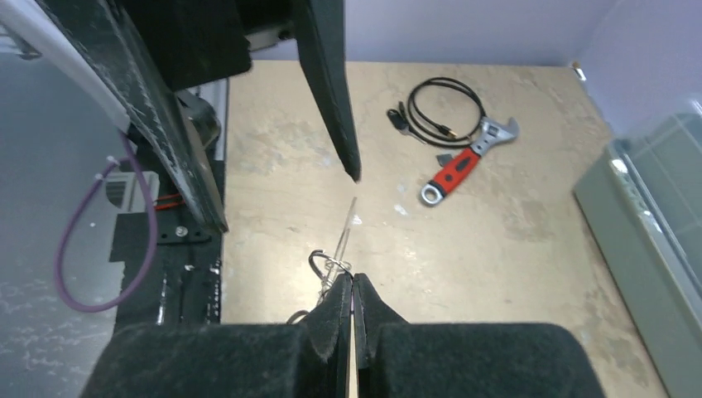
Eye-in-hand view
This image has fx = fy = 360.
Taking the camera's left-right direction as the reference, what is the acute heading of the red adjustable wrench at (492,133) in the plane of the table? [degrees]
42 degrees

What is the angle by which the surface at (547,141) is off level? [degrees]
0 degrees

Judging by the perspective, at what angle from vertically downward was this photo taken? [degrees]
32 degrees

